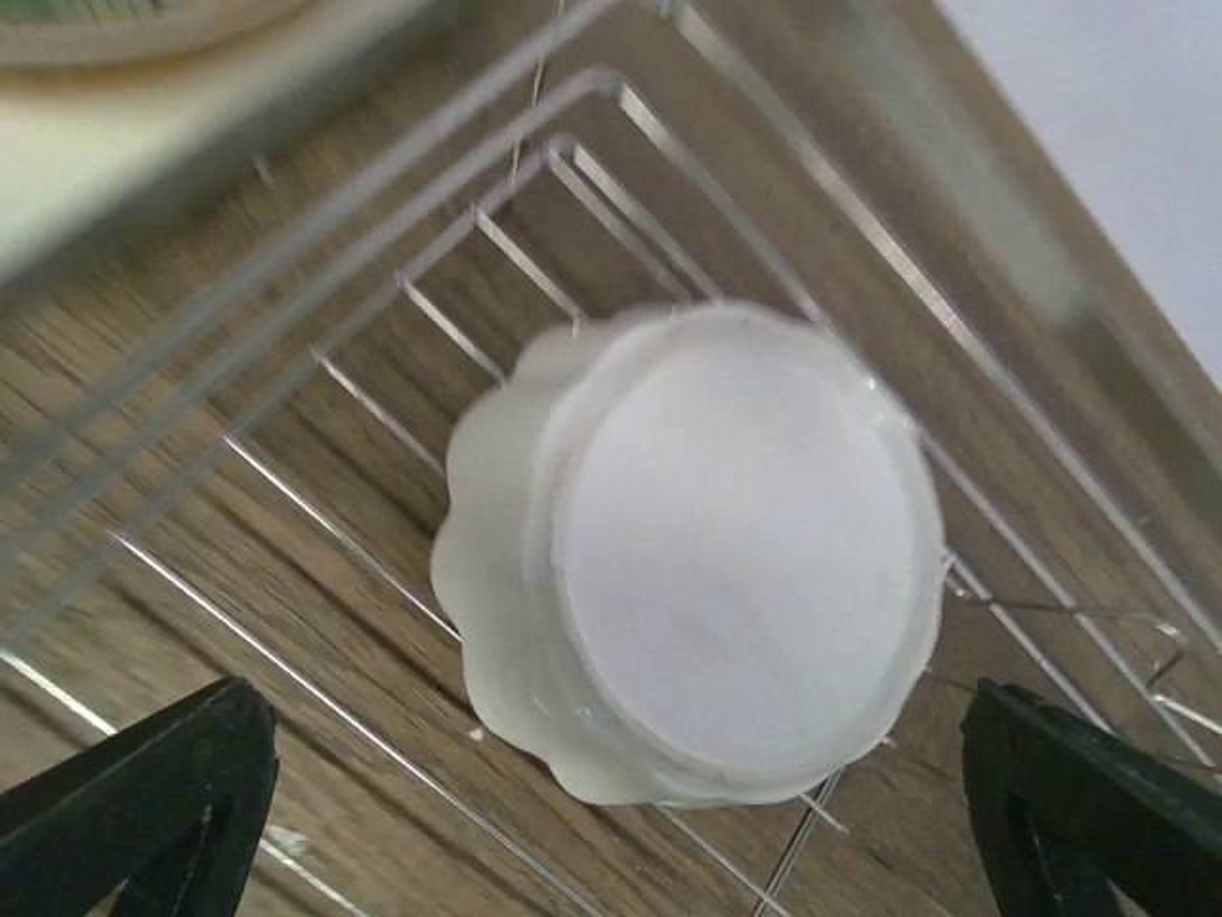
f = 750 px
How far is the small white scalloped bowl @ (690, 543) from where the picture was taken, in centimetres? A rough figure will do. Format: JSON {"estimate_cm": 16}
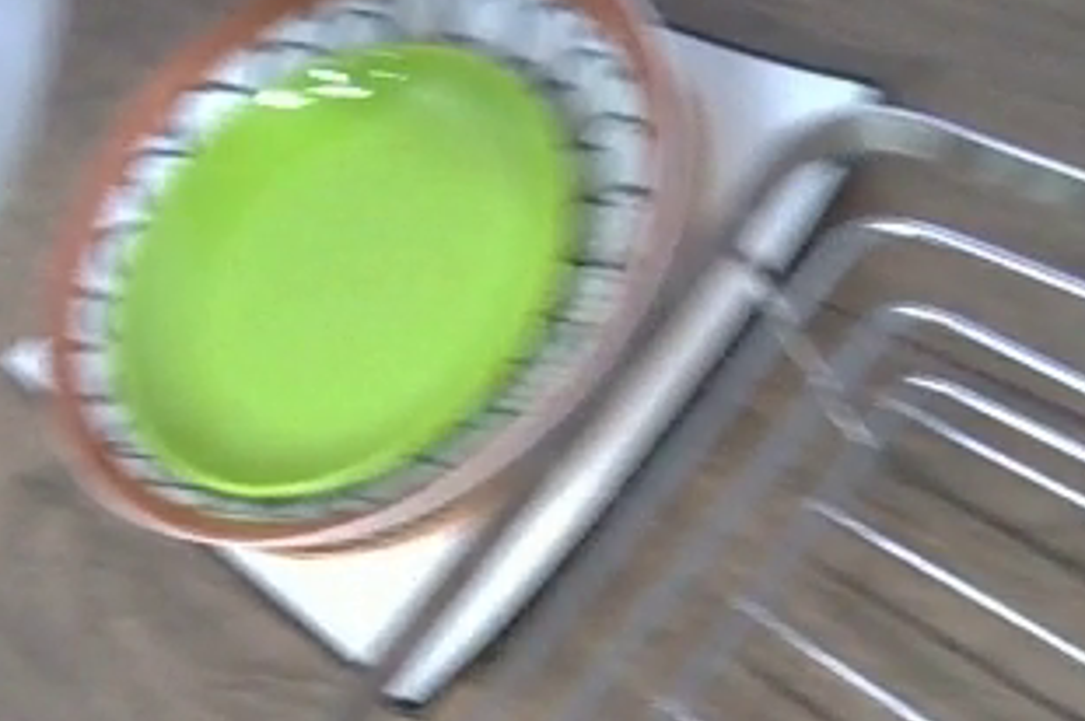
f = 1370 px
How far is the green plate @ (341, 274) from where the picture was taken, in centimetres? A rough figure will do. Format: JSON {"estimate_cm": 41}
